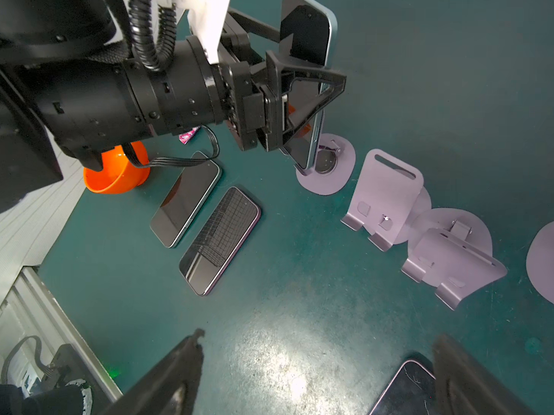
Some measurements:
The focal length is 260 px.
For pixel <261, 231> and pixel <292, 62>, which is farther from the camera?
Answer: pixel <261, 231>
closer to camera: pixel <122, 63> or pixel <539, 211>?
Answer: pixel <122, 63>
Less than 690 millimeters from the camera: is that where pixel <99, 411> is?
Answer: yes
distance camera pixel <411, 178>
Give it in mm. Roughly is fine.
Answer: 210
Now find how far pixel <411, 178> is from pixel <122, 63>. Give it in mm. Roughly is fine.
Answer: 226
I'd like the distance from the camera to pixel <501, 230>. Give it in mm. Roughly is fine.
Answer: 237
How far would I have to move to get from pixel <261, 231> to pixel <539, 211> in a straight line, in mm? Roughly is fine.
Answer: 325
